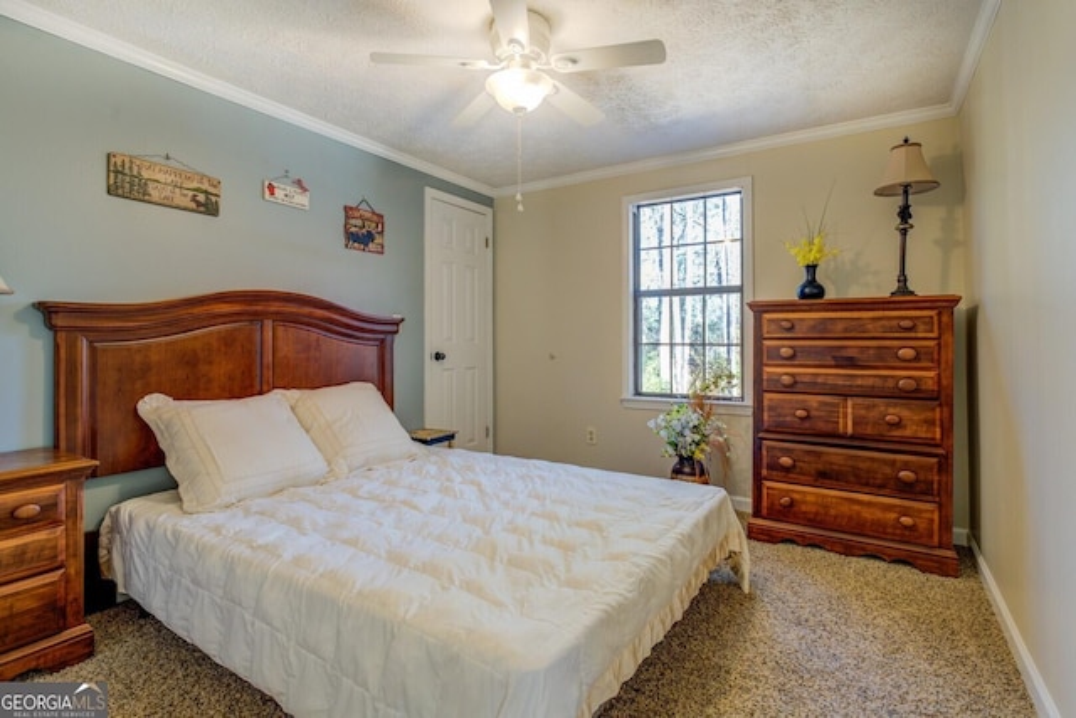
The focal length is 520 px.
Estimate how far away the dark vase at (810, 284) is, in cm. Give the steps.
Edge pixels: (810, 263), (810, 299)
True size ≈ 20.7 cm
Size in pixels = 299 − 263 = 36 px
Distance from the camera = focal length × true size ÷ size in pixels = 520 × 20.7 ÷ 36 = 299.0 cm
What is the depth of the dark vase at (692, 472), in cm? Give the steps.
Edge pixels: (670, 470), (709, 477)
True size ≈ 25.5 cm
Size in pixels = √((709 − 670)² + (477 − 470)²) = 40 px
Distance from the camera = focal length × true size ÷ size in pixels = 520 × 25.5 ÷ 40 = 331.5 cm
